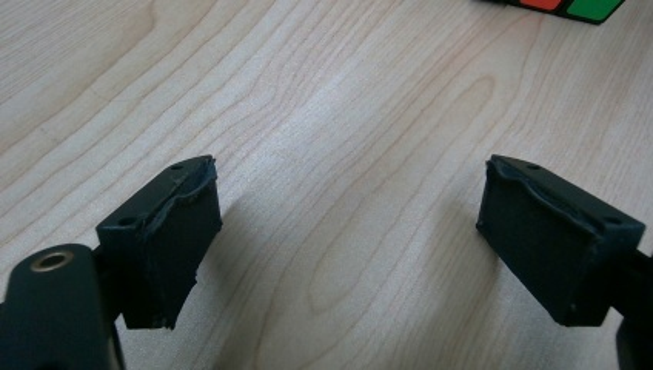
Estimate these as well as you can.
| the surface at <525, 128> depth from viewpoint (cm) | 11.6 |
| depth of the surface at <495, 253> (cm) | 9.9 |
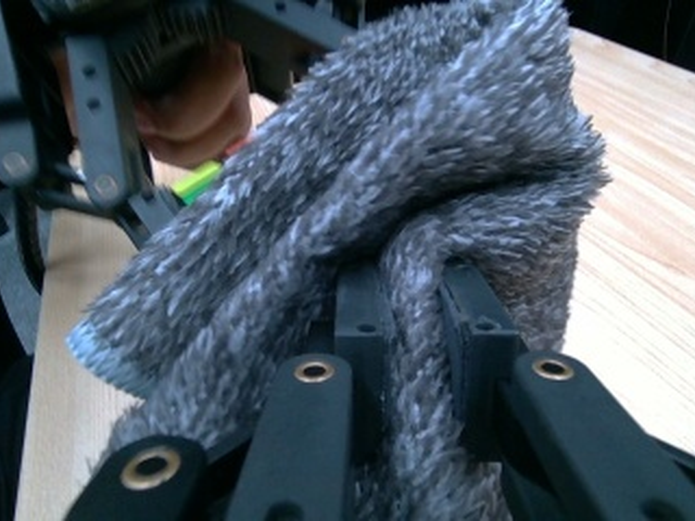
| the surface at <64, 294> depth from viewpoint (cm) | 29.8 |
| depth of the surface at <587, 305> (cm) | 25.5 |
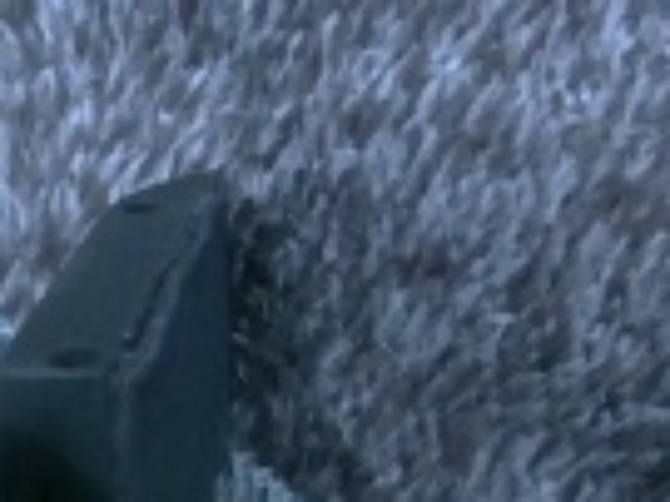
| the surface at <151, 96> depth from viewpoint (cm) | 10.4 |
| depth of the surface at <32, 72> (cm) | 10.6 |
